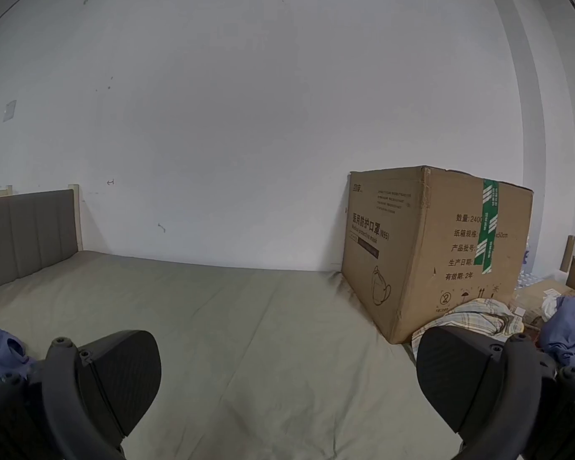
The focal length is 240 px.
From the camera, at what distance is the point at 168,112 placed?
98.9 centimetres

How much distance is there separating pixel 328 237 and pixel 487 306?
30.65 inches

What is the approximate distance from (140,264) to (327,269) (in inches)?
36.83

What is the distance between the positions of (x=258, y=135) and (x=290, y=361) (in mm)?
928

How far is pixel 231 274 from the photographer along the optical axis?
104.1 cm

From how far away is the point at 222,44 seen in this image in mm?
928

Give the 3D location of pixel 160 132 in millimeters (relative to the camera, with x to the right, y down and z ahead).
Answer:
(-634, -476, 1008)

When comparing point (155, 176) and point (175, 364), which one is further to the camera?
point (155, 176)

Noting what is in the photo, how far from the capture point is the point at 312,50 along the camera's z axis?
959 millimetres

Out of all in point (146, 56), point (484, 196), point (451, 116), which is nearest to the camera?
point (484, 196)

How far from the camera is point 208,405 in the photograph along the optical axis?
36.7 centimetres

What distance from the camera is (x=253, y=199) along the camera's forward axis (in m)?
1.104

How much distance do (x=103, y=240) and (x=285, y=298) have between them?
3.549 feet

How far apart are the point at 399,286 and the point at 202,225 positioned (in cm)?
90.6

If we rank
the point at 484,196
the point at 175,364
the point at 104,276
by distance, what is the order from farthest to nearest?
the point at 104,276 → the point at 484,196 → the point at 175,364

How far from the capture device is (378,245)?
76.4cm

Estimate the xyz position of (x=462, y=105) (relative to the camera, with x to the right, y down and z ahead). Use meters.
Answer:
(1.057, -0.731, 1.041)

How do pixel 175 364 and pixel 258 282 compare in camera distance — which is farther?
pixel 258 282

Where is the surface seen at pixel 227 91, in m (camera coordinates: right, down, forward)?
(-0.292, -0.659, 0.987)

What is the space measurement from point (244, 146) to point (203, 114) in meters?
0.266

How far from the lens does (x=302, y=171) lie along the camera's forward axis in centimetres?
108.9

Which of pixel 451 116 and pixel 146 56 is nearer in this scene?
pixel 146 56

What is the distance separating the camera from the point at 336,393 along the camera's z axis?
1.387ft
